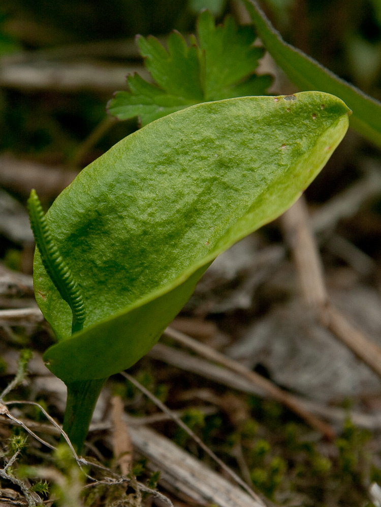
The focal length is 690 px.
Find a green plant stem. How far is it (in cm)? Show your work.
Pixel: (81, 409)
Opposite edges: (76, 451), (87, 380)
Apparent size = sqrt((87 - 76)**2 + (451 - 380)**2) = 72 px
True size ~ 1.3 cm
Distance = focal length * true size / apparent size = 690 * 1.3 / 72 = 12.5 cm
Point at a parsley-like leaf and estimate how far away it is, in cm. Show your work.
Pixel: (193, 71)
Opposite edges: (107, 105), (263, 48)
Apparent size = sqrt((263 - 107)**2 + (105 - 48)**2) = 166 px
True size ~ 3.6 cm
Distance = focal length * true size / apparent size = 690 * 3.6 / 166 = 15.0 cm
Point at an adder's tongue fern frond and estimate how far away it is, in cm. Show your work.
Pixel: (56, 262)
Opposite edges: (30, 192), (82, 326)
Apparent size = sqrt((82 - 30)**2 + (326 - 192)**2) = 144 px
True size ~ 2.2 cm
Distance = focal length * true size / apparent size = 690 * 2.2 / 144 = 10.5 cm
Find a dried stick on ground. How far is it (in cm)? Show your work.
Pixel: (254, 379)
Opposite edges: (167, 327), (333, 432)
Apparent size = sqrt((333 - 167)**2 + (432 - 327)**2) = 196 px
True size ~ 4.8 cm
Distance = focal length * true size / apparent size = 690 * 4.8 / 196 = 16.9 cm
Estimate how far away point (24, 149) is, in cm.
22.0
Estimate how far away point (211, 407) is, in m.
0.161
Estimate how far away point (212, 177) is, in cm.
11.6
